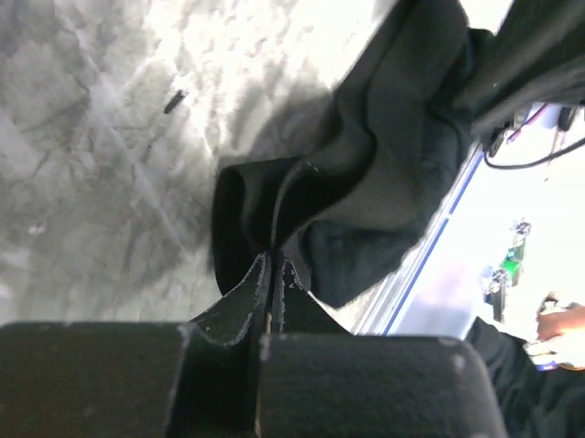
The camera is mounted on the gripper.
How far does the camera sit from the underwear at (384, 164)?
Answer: 16.1 cm
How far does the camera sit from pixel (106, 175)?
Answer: 11.9 cm
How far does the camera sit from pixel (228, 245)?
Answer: 15.9 cm
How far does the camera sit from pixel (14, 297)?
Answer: 11.1 cm
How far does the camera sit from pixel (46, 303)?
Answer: 11.9 cm
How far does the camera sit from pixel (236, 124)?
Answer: 14.9 cm
